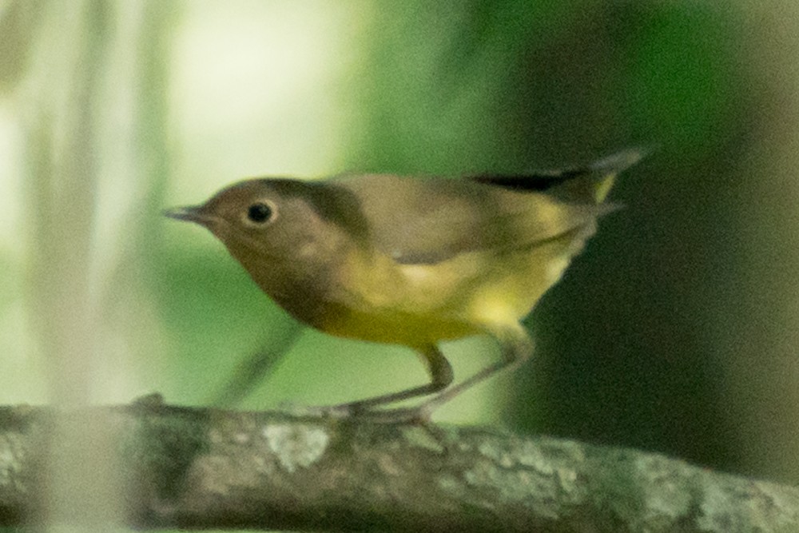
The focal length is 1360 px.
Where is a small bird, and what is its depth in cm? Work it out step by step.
Pixel: (411, 257)
Edge pixels: (168, 216), (581, 248)
Apparent size = √((581 − 168)² + (248 − 216)²) = 414 px
Actual size ≈ 10.8 cm
Distance from the camera = focal length × actual size / apparent size = 1360 × 10.8 / 414 = 35.5 cm
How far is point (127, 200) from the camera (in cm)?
23.1
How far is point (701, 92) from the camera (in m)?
0.37
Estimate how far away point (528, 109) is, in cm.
37.4
